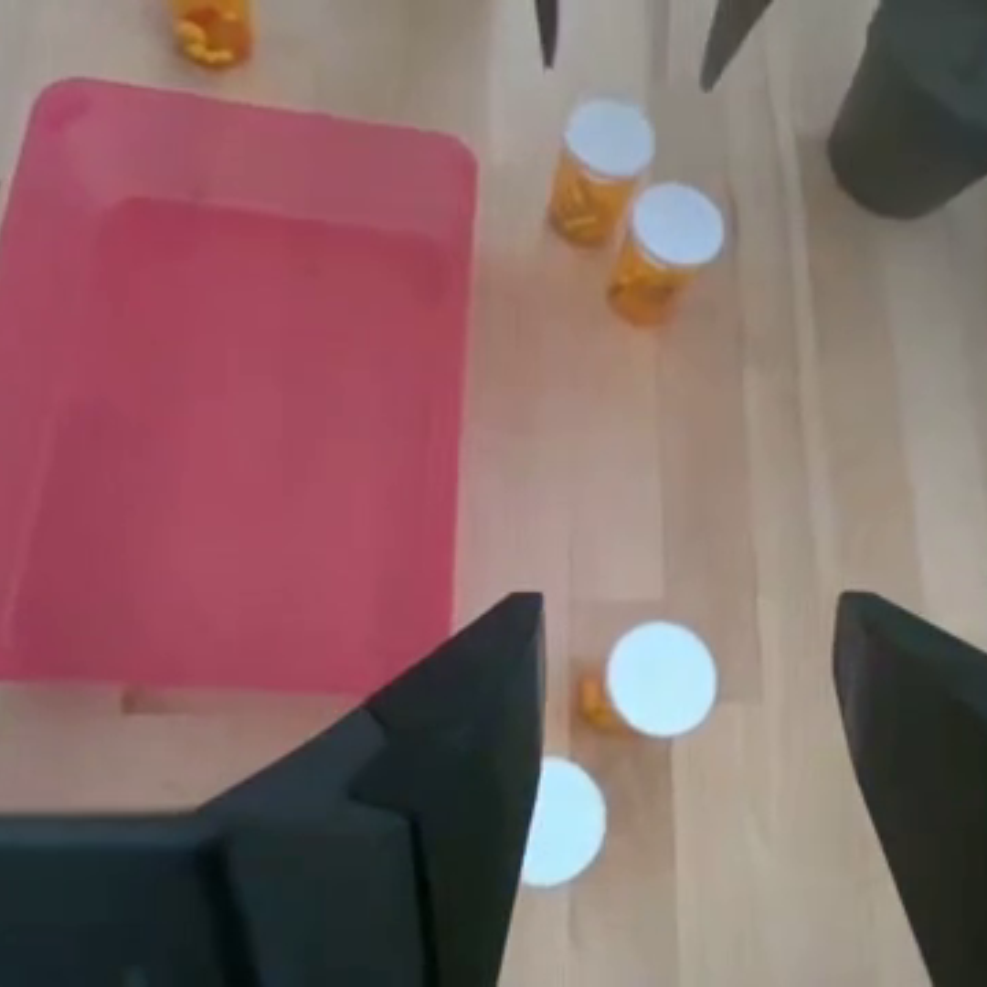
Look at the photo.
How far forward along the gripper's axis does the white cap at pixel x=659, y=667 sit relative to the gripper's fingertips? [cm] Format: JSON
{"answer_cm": 21.0}
